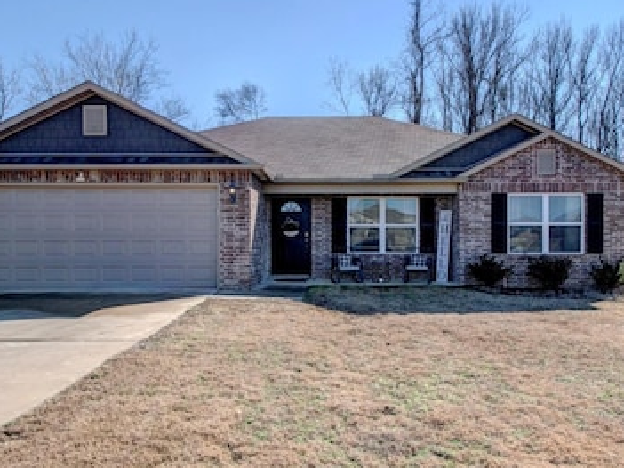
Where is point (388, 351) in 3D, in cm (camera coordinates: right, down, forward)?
(92, 142, 689)

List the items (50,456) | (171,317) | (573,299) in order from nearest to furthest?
(50,456) → (171,317) → (573,299)

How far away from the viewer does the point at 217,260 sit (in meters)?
12.2

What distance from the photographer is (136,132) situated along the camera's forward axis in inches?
482

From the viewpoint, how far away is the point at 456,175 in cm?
1402

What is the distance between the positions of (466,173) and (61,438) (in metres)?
11.4

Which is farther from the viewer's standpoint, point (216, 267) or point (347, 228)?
point (347, 228)

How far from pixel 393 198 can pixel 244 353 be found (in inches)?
344

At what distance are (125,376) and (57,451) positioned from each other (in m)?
1.86

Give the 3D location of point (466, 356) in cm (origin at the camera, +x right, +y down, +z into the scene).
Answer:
(179, 143, 663)

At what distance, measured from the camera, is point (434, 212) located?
1450 centimetres

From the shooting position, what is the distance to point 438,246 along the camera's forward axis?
47.2 ft

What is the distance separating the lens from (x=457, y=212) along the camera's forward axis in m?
13.9

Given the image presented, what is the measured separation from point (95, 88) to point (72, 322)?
587 centimetres

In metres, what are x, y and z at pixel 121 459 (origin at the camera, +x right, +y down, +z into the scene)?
(-1.19, 1.42, 3.53)

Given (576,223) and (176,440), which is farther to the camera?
(576,223)

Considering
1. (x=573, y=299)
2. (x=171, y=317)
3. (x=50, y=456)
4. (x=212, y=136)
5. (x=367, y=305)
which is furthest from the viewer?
(x=212, y=136)

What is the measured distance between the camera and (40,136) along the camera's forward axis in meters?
12.3

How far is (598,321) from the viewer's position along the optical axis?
954 centimetres

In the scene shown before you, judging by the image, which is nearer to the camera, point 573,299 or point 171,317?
point 171,317

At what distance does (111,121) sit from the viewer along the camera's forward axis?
12.3m

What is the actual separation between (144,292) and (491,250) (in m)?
8.01

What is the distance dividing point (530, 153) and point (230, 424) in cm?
1138
